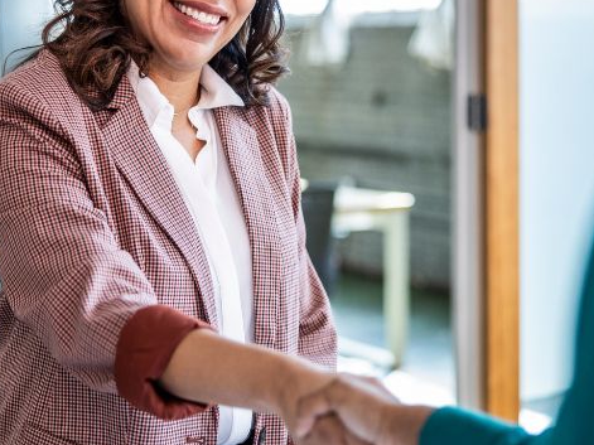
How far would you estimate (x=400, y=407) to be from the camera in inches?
44.4

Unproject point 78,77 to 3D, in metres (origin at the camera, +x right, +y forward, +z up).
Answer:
(-0.26, 1.61, 0.18)

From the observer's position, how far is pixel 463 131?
11.5 ft

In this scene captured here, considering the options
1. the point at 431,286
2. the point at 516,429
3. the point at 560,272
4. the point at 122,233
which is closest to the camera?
the point at 516,429

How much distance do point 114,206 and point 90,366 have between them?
10.1 inches

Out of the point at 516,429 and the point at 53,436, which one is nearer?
the point at 516,429

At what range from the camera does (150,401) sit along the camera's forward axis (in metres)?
1.28

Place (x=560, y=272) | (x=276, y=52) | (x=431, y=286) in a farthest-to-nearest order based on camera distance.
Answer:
1. (x=431, y=286)
2. (x=560, y=272)
3. (x=276, y=52)

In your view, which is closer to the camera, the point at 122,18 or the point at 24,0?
the point at 122,18

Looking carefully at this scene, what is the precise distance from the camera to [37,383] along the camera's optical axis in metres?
1.57

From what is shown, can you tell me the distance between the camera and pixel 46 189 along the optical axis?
1.46m

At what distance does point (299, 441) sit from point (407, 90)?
6.83m

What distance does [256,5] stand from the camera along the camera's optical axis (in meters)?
1.87

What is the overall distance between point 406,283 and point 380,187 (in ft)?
4.58

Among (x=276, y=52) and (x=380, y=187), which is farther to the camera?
(x=380, y=187)

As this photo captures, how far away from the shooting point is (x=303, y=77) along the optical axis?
864 centimetres

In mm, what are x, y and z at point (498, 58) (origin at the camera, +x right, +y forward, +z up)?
(522, 3457, 425)

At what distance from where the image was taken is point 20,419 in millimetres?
1591

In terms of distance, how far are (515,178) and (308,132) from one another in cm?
527

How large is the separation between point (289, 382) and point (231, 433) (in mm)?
453

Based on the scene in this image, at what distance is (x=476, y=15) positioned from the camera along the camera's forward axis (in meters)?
3.47

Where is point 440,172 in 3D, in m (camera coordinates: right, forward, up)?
(0.81, 7.57, 0.29)

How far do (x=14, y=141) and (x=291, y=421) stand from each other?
0.50 metres
